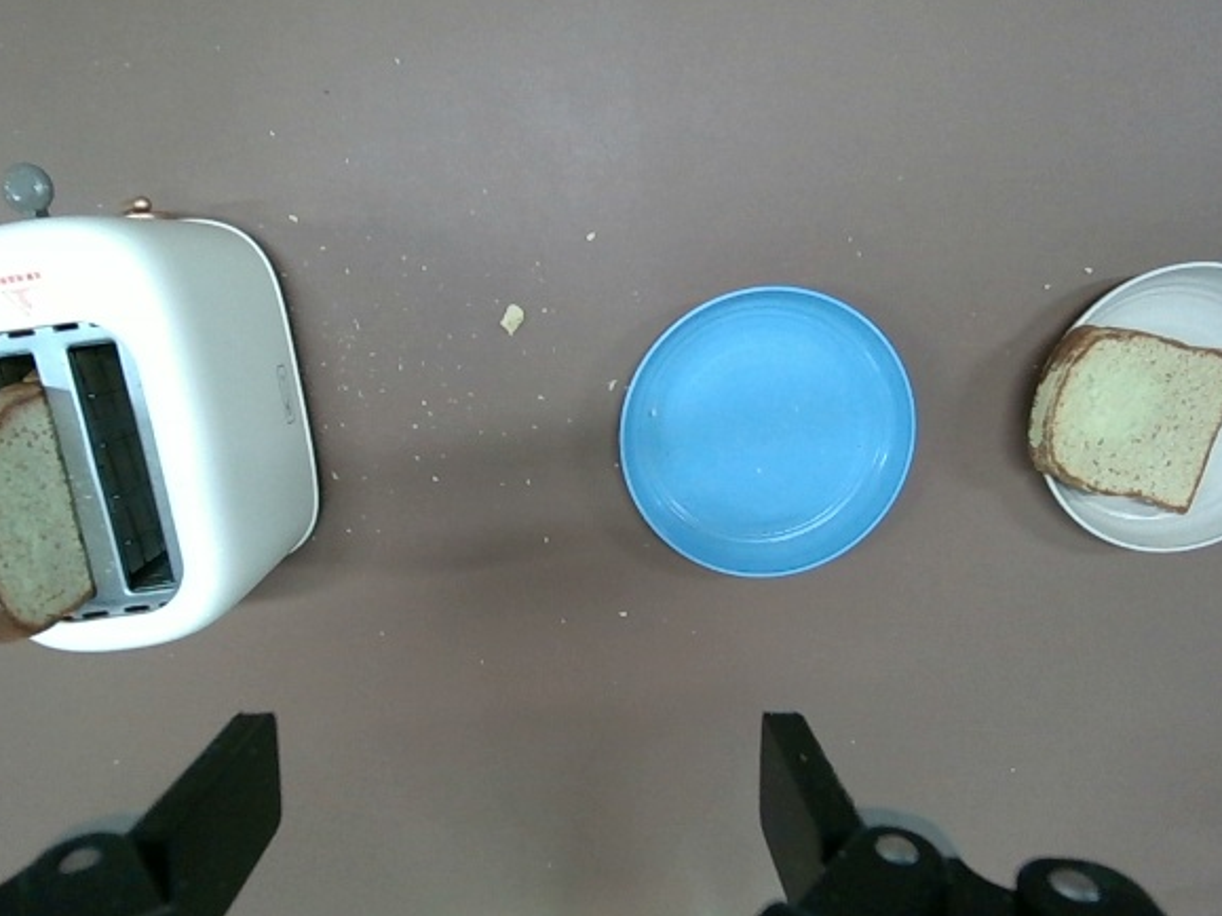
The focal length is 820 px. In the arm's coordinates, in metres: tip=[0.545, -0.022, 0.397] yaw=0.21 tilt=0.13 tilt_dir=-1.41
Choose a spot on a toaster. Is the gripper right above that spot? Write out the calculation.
Toaster: at (142, 315)
Spot straight below the gripper: (562, 382)
Error right in the picture: about -0.198 m
Error up in the picture: about 0.065 m
Picture right, in the arm's axes = (cos(yaw), sin(yaw)) = (cos(0.21), sin(0.21)) = (0.978, 0.208)
Picture up, in the arm's axes = (-sin(yaw), cos(yaw)) = (-0.208, 0.978)
Move = error right * picture right + error up * picture up = -0.198 * (0.978, 0.208) + 0.065 * (-0.208, 0.978) = (-0.207, 0.022) m
New position = tip + move = (0.545, -0.022) + (-0.207, 0.022) = (0.338, 0.000) m
Distance to move = sqrt((-0.207)^2 + 0.022^2) = 0.208 m
Lined up (within 0.02 m)? 0.208 >= 0.02, so no
